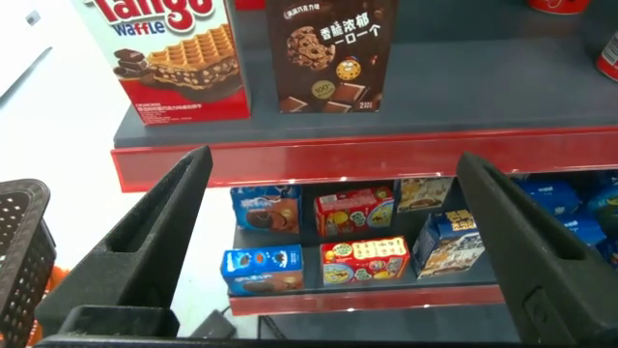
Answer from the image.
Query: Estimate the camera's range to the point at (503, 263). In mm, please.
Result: Somewhere near 96 mm.
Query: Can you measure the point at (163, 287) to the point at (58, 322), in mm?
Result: It's about 27 mm.
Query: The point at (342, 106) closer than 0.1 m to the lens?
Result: Nope.
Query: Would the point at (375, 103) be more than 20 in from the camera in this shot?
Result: Nope.
